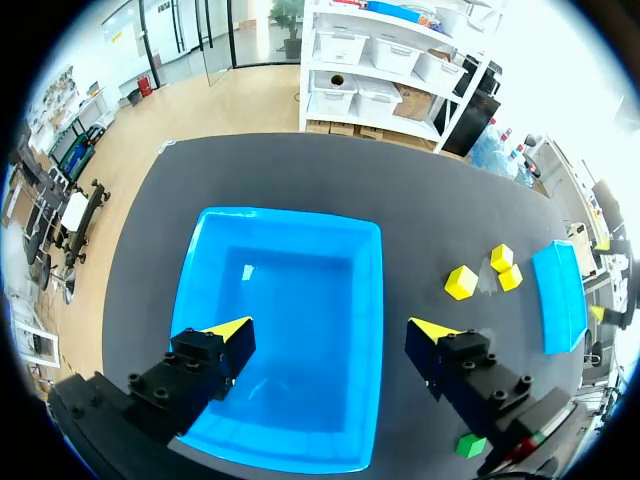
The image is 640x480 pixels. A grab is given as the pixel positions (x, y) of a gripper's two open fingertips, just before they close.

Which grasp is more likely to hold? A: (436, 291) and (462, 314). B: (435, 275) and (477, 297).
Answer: B

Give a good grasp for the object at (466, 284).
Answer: [[440, 271], [473, 299]]

